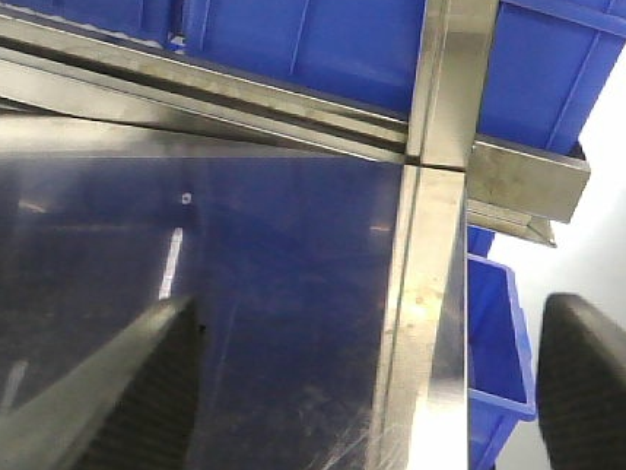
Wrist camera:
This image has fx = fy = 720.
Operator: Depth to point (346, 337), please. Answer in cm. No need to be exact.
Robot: Approx. 48 cm.
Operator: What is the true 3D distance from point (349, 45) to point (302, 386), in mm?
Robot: Approx. 427 mm.
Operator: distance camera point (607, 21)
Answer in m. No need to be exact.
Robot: Approx. 0.69 m.
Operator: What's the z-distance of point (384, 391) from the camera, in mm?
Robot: Approx. 445 mm.
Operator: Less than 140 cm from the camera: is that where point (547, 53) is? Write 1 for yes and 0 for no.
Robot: 1
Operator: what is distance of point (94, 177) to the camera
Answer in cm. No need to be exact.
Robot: Approx. 64 cm.
